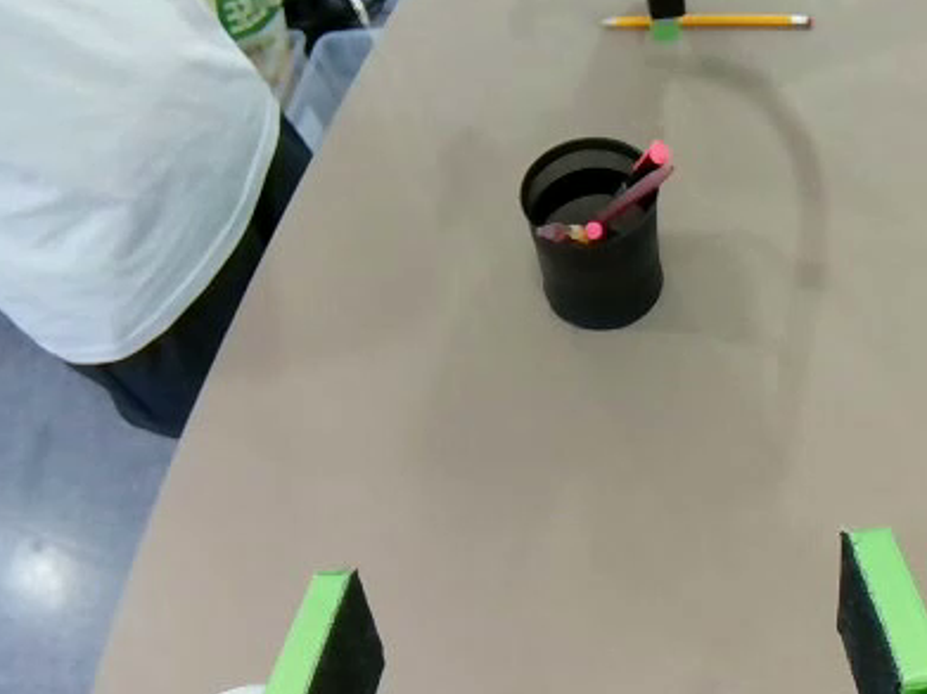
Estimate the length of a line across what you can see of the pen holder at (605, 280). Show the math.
Actual size: about 12.4 cm
Edge pixels: (574, 143), (623, 326)
Size in the image = sqrt((623 - 574)^2 + (326 - 143)^2) = 189 px
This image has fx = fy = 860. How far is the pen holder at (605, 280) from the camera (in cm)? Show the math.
Distance = focal length * actual size / size in the image = 860 * 12.4 / 189 = 56.4 cm
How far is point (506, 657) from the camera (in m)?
0.475
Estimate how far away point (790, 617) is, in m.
0.471
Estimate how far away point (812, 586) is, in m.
0.478
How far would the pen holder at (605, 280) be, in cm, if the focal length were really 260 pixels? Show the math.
Distance = focal length * actual size / size in the image = 260 * 12.4 / 189 = 17.1 cm
